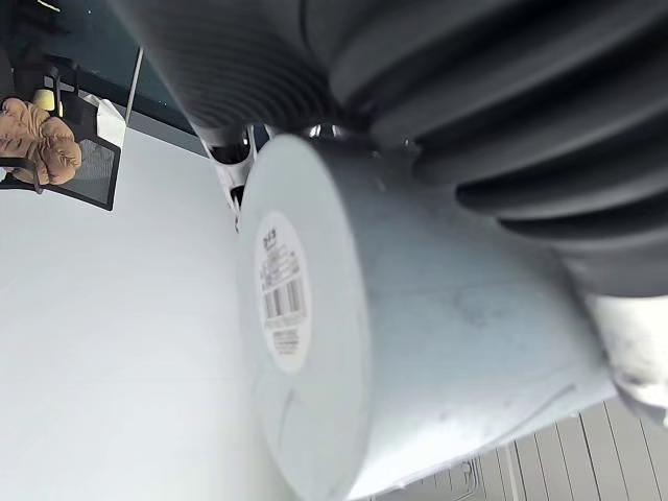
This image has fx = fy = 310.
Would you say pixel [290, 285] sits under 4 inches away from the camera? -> Yes.
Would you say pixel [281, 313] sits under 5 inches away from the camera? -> Yes.
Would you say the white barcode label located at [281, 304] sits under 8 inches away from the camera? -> Yes.
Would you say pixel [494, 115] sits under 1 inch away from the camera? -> No.
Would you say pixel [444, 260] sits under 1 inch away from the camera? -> No.
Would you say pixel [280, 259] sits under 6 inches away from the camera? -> Yes.
